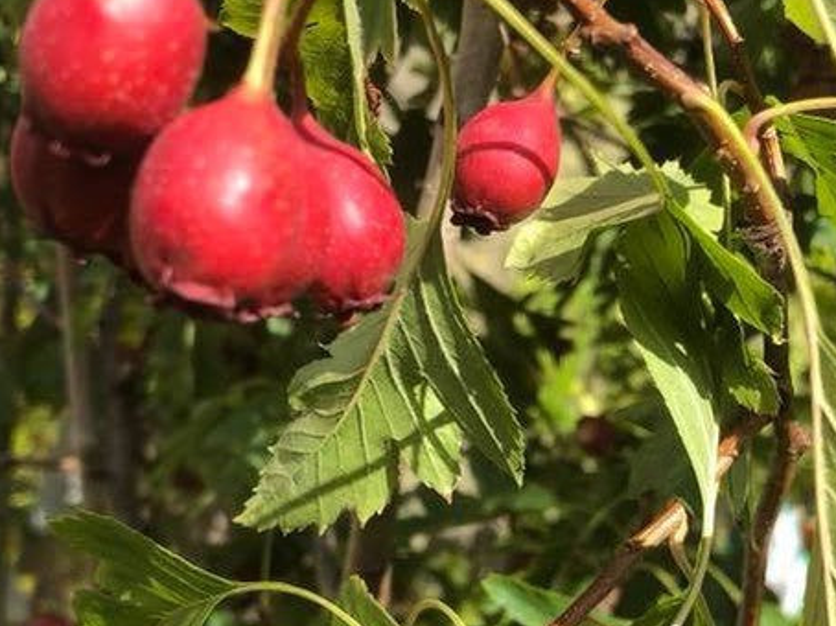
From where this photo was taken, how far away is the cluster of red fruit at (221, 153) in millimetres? 166 millimeters
